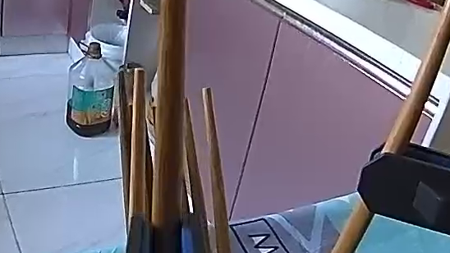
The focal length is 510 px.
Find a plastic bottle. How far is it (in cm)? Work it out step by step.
Pixel: (90, 73)
Edge pixels: (88, 135), (95, 42)
Span in the image = sqrt((95 - 88)^2 + (135 - 42)^2) = 93 px
Real span ≈ 34.8 cm
Distance from the camera = focal length * real span / span in the image = 510 * 34.8 / 93 = 190.8 cm
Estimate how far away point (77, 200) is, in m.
1.547
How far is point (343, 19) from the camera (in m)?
0.847
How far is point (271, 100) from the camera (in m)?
1.085
